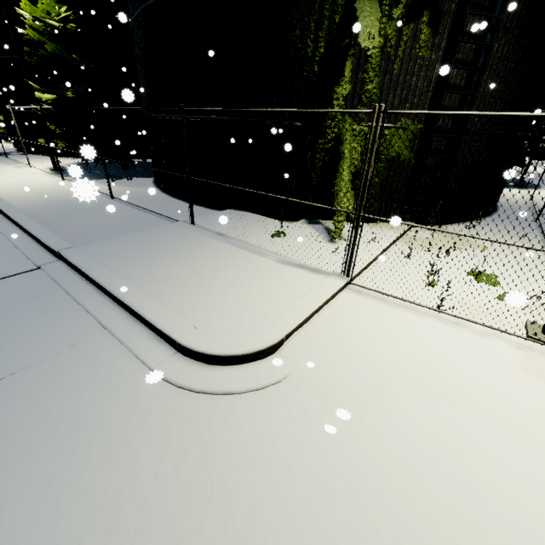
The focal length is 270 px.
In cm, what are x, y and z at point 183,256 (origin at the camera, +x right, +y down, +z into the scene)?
(-197, -35, 605)

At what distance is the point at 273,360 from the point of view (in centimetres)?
352

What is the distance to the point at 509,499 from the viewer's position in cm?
248

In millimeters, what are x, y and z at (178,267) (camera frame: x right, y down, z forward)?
(-1926, -96, 5578)

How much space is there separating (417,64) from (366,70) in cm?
132

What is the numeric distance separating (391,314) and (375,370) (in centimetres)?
139

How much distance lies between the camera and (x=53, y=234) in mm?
6738

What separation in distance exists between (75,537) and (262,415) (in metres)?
1.78

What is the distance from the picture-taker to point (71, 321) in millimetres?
4367

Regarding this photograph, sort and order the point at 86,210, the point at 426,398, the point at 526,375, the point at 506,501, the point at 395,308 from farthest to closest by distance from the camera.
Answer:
the point at 86,210
the point at 395,308
the point at 526,375
the point at 426,398
the point at 506,501

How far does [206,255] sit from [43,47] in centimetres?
1538

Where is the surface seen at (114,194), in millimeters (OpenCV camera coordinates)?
(-6558, -3235, 11312)

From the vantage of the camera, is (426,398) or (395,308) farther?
(395,308)

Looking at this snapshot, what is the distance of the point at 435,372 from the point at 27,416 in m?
4.89

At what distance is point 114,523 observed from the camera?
221 centimetres

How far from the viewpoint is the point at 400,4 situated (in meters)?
6.34

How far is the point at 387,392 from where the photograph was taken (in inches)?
135

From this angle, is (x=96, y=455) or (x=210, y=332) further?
(x=210, y=332)

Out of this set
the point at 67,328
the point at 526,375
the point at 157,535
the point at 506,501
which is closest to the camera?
the point at 157,535

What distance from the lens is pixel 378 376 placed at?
11.8 feet

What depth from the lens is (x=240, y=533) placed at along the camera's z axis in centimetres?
219

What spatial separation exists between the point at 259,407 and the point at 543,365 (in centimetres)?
402

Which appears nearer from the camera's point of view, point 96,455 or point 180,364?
point 96,455
